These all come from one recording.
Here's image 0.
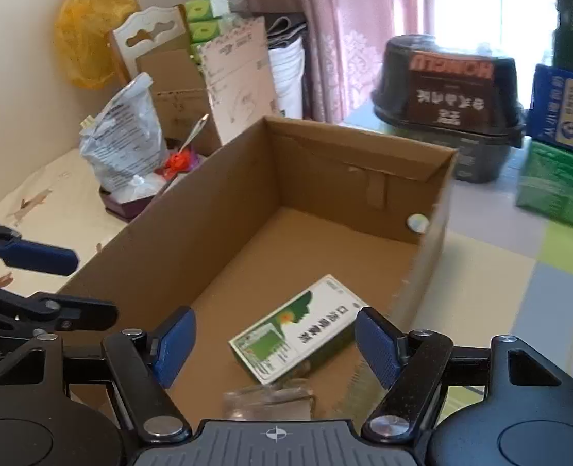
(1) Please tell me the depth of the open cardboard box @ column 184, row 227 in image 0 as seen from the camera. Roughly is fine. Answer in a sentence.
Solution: The open cardboard box @ column 184, row 227 in image 0 appears at a camera distance of 35 cm.
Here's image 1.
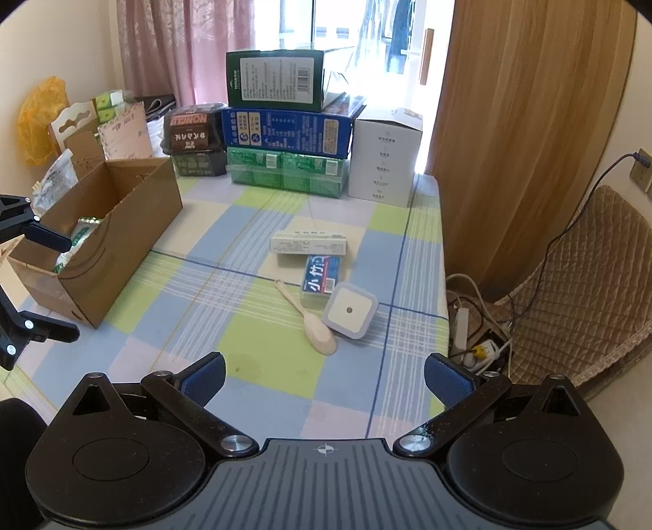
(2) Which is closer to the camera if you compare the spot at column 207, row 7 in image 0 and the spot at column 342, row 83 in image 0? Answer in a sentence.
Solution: Between the spot at column 207, row 7 in image 0 and the spot at column 342, row 83 in image 0, the one more in the foreground is the spot at column 207, row 7 in image 0.
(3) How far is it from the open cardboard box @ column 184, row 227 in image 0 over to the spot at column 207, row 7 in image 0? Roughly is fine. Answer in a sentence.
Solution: A straight line from the open cardboard box @ column 184, row 227 in image 0 to the spot at column 207, row 7 in image 0 would be 116 cm long.
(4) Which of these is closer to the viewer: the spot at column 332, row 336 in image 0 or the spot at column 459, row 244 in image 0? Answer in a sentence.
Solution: Looking at the spot at column 332, row 336 in image 0 and the spot at column 459, row 244 in image 0, the camera sits closer to the spot at column 332, row 336 in image 0.
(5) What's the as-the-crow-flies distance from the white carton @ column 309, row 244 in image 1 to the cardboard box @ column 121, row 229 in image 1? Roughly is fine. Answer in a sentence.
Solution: The segment joining the white carton @ column 309, row 244 in image 1 and the cardboard box @ column 121, row 229 in image 1 has a length of 33 cm.
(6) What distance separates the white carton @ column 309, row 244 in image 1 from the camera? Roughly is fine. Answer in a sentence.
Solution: In camera coordinates, the white carton @ column 309, row 244 in image 1 has a depth of 48 cm.
